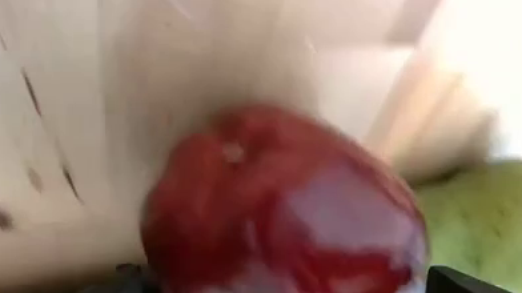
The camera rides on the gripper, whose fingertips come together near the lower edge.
the red fruit at pixel (285,231) alignment move from the tool axis: 0 cm to the left, 2 cm up
measured fingertip distance to the green fruit at pixel (510,213): 12 cm
